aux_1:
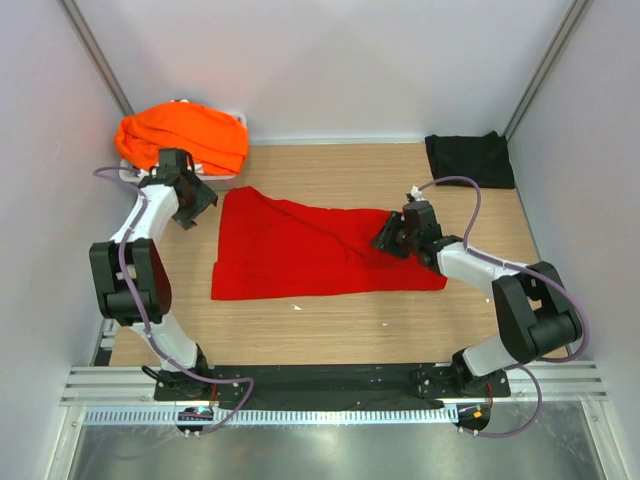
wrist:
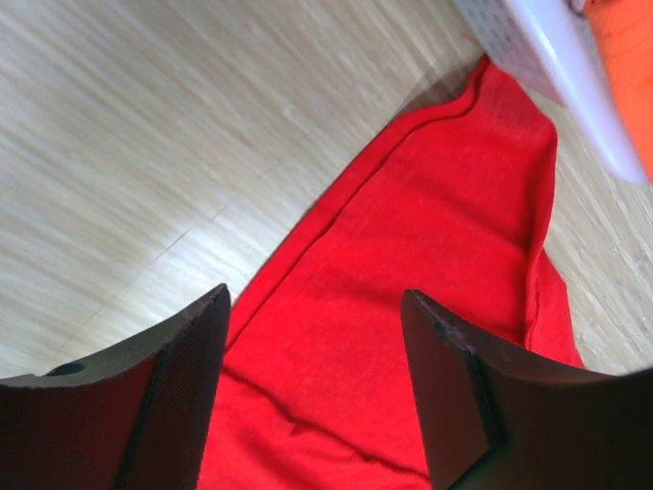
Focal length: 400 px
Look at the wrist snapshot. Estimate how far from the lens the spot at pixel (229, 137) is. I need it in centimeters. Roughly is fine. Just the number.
21
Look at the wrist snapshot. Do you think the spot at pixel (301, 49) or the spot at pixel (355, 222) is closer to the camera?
spot at pixel (301, 49)
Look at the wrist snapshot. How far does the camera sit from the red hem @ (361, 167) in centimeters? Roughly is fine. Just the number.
23
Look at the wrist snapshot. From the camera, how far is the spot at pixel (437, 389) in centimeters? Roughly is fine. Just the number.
11
